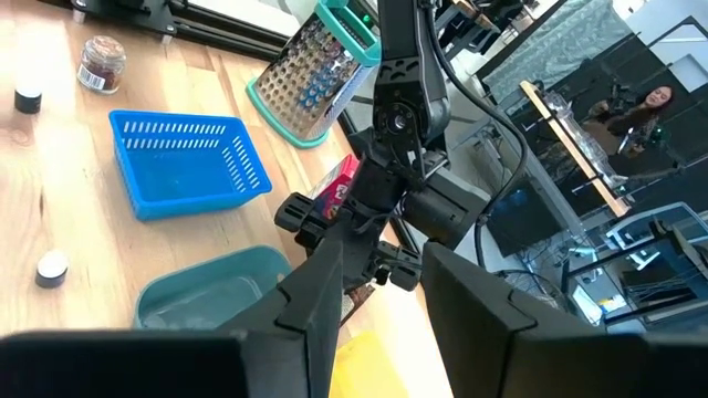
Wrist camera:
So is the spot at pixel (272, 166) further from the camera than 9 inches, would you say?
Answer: Yes.
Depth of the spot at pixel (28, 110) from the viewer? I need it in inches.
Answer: 14.1 inches.
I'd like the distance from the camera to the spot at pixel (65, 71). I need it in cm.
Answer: 41.1 centimetres.
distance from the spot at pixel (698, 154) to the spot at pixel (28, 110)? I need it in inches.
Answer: 165.3 inches.
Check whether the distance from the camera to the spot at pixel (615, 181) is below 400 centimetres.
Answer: Yes.
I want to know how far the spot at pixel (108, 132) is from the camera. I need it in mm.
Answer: 406 millimetres.
